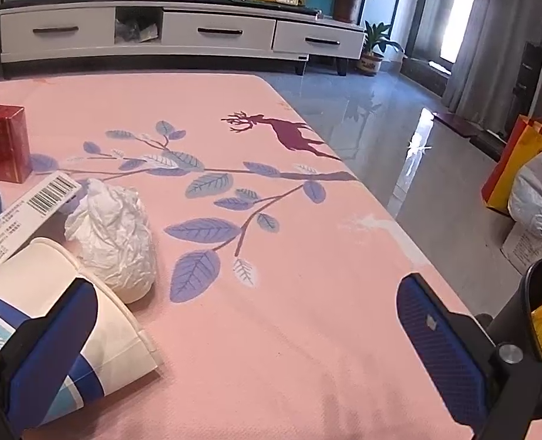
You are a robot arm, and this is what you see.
### Find the depth of the spot at [30, 81]. Report lengths in centimeters.
38.1 centimeters

### Where in the image do you see the barcode, and how far from the camera (in centimeters)? If it isn't there, say 'absent'.
[51, 195], 18.6 centimeters

### How far back from the lens is the spot at [473, 270] (centimeters)?
91.4 centimeters

### Find a pink tablecloth and give the pixel. If it isn't there, say 'absent'.
[285, 410]

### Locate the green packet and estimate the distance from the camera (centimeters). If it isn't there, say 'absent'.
absent

